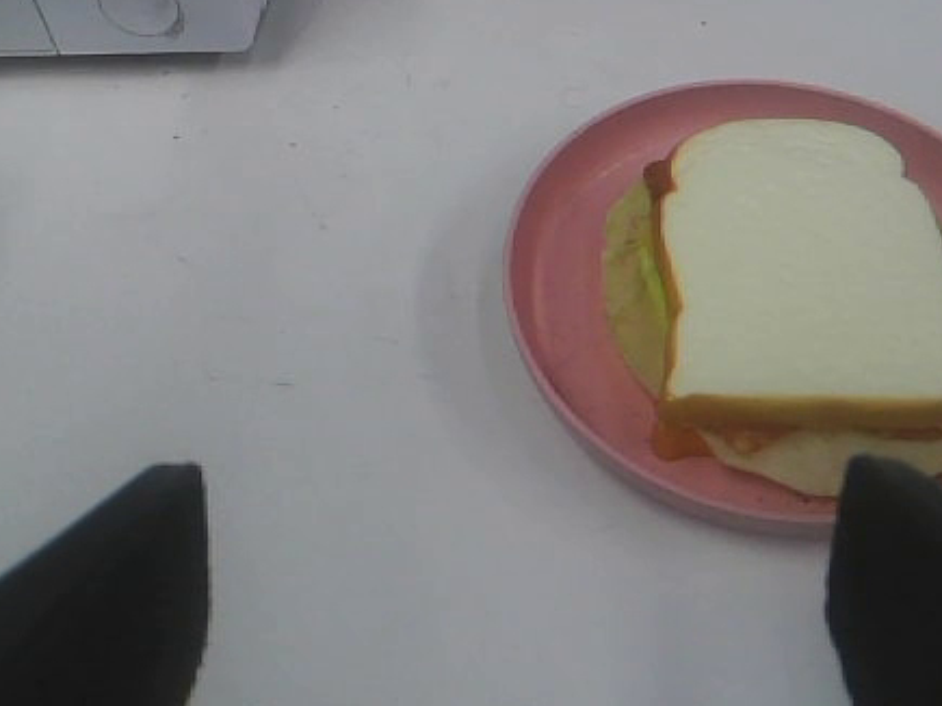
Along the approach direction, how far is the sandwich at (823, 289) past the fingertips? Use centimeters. Around 23.7 cm
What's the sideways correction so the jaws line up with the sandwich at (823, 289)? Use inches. 4.3 in right
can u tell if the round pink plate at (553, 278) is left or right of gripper Right
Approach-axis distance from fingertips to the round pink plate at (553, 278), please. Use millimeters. Around 291 mm
